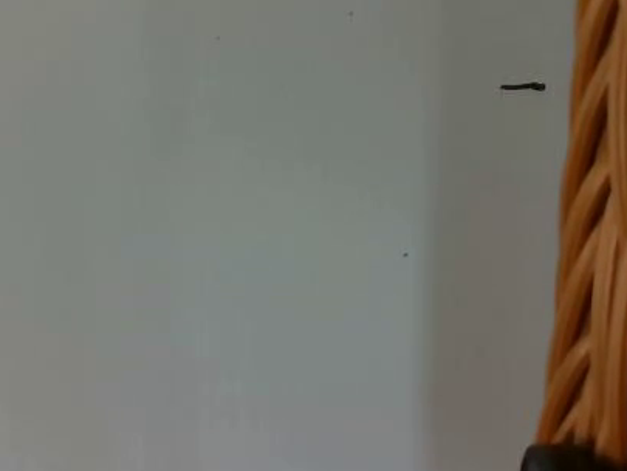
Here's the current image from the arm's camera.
Query: Estimate the true distance between the white table at (138, 250) and pixel (102, 378). Measure in centimetres. Digits only.
Result: 3.5
Query: If you measured straight from pixel (412, 192) to pixel (110, 299) with a ruler, what would you get in centimetres? Digits only.
Result: 8.8
Query: By what amount is pixel (291, 372) deeper than pixel (37, 259) in centimetres? Digits only.
Result: 3.5
Query: What's the distance from my viewpoint to the white table at (138, 250) in centimetres? Digits only.
Result: 24.0
